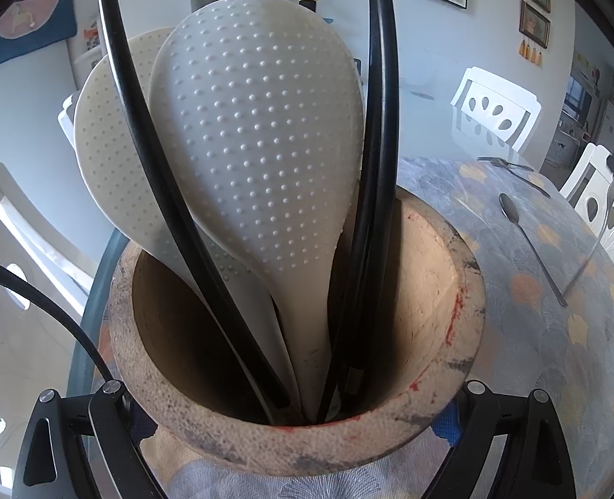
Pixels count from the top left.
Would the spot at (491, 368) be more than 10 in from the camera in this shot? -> No.
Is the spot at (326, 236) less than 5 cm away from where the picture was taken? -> No.
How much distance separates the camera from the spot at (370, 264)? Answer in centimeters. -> 7.8 cm.
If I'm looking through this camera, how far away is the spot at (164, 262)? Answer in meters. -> 0.066 m.
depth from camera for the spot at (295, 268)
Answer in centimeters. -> 7.7 cm.
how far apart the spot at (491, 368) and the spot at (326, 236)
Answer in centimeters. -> 18.1 cm.
